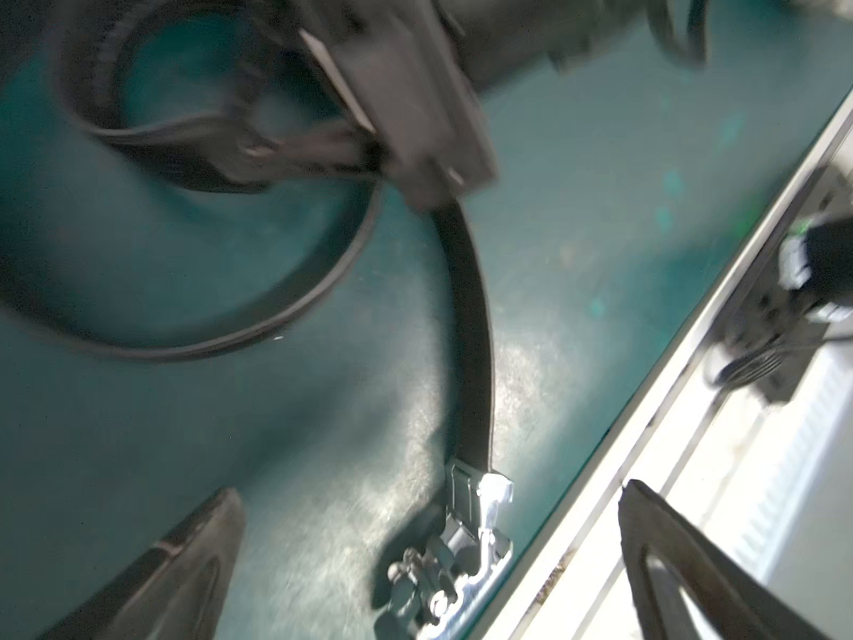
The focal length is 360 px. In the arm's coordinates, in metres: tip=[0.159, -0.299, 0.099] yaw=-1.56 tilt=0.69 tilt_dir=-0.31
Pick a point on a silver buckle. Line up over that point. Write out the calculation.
Silver buckle: pixel (445, 581)
Where the gripper would land: (374, 453)
Error right in the image: about -0.002 m
Error up in the image: about -0.002 m
Image right, in the arm's axes = (cos(yaw), sin(yaw)) = (cos(-1.56), sin(-1.56)) = (0.011, -1.000)
Image up, in the arm's axes = (-sin(yaw), cos(yaw)) = (1.000, 0.011)
Move = error right * image right + error up * image up = -0.002 * (0.011, -1.000) + (-0.002) * (1.000, 0.011) = (-0.002, 0.002) m
Target = tip + move = (0.159, -0.299) + (-0.002, 0.002) = (0.157, -0.297) m
Length of the move = sqrt((-0.002)^2 + 0.002^2) = 0.003 m
Lined up to begin with (within 0.02 m)? 0.003 < 0.02, so yes
